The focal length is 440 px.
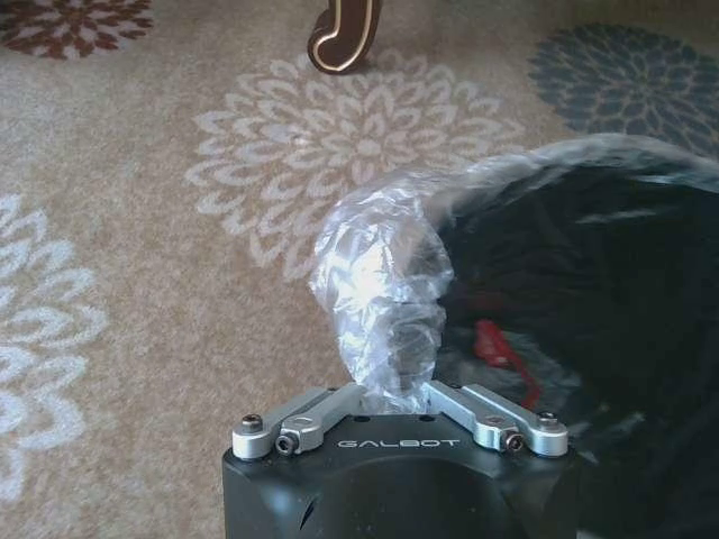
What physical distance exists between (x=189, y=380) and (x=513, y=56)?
675 mm

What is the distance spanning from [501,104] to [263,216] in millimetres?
390

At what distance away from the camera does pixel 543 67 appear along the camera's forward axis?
0.700m

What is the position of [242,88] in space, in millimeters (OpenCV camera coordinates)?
(-166, -260, 610)

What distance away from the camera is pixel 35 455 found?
36.0 centimetres

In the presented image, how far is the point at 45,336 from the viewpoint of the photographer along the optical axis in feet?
1.347

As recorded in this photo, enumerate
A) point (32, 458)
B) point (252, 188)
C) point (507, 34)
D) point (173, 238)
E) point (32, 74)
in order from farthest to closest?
point (507, 34) > point (32, 74) > point (252, 188) > point (173, 238) > point (32, 458)

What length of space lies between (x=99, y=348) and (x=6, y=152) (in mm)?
296

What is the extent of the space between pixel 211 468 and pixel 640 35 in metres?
0.945

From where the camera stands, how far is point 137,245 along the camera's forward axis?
1.540 feet

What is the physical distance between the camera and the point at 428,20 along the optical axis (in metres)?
0.737

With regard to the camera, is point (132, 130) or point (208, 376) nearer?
point (208, 376)

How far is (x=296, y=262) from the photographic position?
1.562ft

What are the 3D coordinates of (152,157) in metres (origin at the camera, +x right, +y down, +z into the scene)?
(-0.254, -0.143, 0.533)

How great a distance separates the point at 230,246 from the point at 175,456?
0.214 m

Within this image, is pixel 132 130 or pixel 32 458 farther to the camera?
pixel 132 130

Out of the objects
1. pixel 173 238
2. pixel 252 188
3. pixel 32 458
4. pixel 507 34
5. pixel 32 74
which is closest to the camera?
pixel 32 458

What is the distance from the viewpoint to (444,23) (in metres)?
0.738

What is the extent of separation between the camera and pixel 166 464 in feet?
1.200

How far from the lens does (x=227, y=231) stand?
488 millimetres

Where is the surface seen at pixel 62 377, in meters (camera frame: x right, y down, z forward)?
(-0.268, 0.092, 0.393)

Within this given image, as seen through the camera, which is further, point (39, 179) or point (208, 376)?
point (39, 179)

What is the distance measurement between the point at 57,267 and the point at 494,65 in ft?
2.156
